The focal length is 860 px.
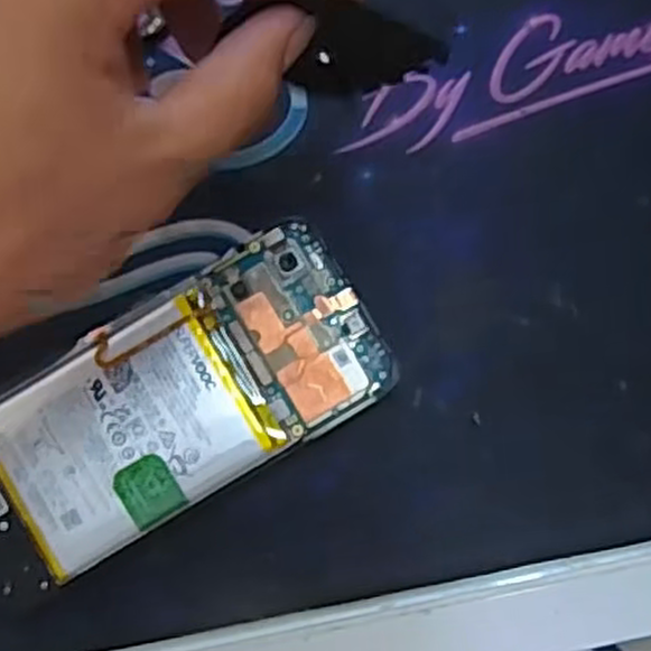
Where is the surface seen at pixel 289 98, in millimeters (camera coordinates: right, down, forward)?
(-13, -84, 325)

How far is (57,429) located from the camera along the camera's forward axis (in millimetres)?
302

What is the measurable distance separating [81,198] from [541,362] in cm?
18.1

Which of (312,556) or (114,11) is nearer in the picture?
(114,11)

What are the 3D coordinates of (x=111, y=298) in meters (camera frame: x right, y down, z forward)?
(-0.079, -0.009, 0.319)

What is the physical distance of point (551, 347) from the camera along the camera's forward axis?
1.025 ft

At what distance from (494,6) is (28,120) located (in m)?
0.206

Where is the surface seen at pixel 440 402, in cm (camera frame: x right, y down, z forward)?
(4.2, 2.8, 30.8)

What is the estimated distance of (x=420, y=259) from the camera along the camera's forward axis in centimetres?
31.6

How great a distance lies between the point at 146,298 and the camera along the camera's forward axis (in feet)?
1.020

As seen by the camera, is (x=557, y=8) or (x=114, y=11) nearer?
(x=114, y=11)

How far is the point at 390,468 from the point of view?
0.999 feet

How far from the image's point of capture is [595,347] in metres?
0.312

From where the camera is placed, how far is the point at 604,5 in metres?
0.331

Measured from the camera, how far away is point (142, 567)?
30.2 cm

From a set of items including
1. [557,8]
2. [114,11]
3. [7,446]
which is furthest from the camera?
[557,8]

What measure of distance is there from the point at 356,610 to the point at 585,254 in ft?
0.509

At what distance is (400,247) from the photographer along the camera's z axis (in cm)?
31.6

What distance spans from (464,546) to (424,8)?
20.0cm

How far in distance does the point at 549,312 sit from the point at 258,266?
0.108 meters

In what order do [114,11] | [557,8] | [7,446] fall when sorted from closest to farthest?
[114,11] → [7,446] → [557,8]
